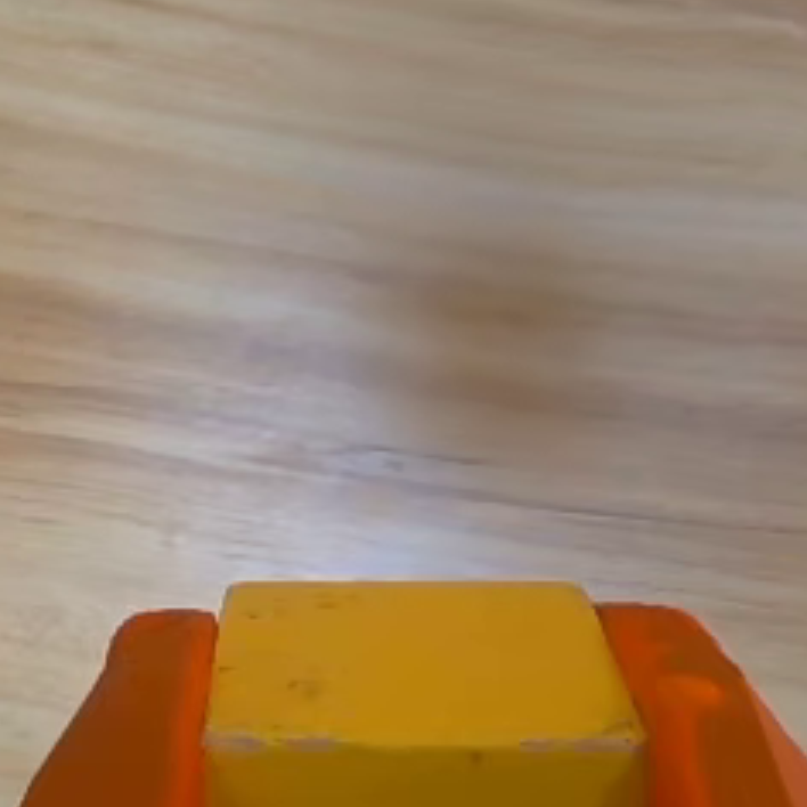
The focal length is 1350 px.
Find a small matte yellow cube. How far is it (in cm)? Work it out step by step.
Location: (418, 743)
Edge pixels: (210, 788), (644, 788)
Span in the image = 644 − 210 = 434 px
Actual span ≈ 3.8 cm
Distance = focal length × actual span ÷ span in the image = 1350 × 3.8 ÷ 434 = 11.8 cm
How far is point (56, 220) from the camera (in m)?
0.274
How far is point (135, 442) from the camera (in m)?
0.286
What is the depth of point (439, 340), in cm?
27.4
